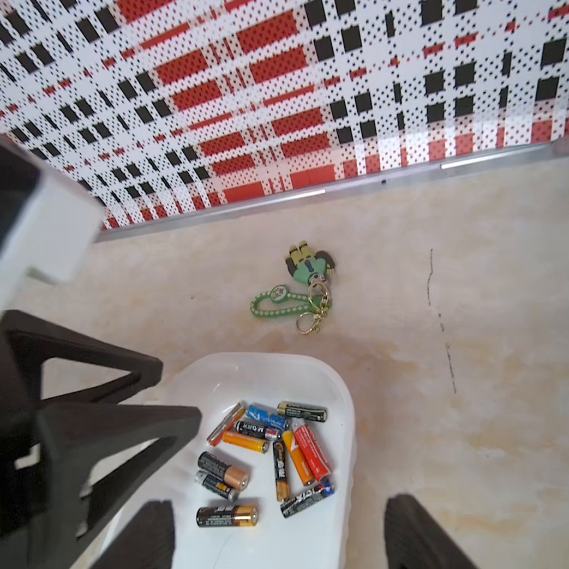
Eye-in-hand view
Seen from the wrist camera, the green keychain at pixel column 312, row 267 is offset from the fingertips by 3.8 cm to the right.
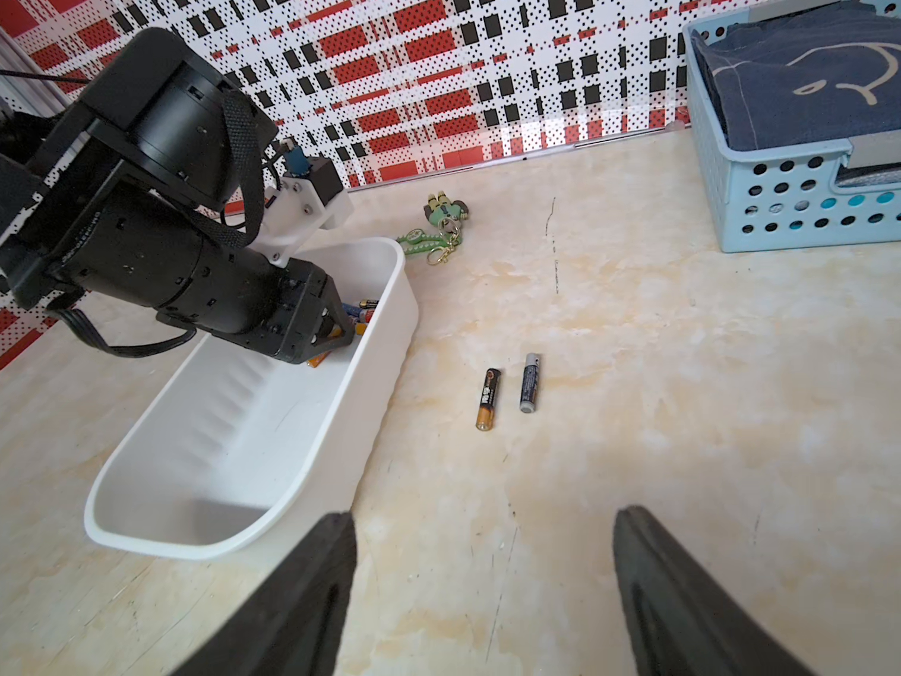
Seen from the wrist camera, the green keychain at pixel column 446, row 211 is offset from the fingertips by 4.2 cm to the left.
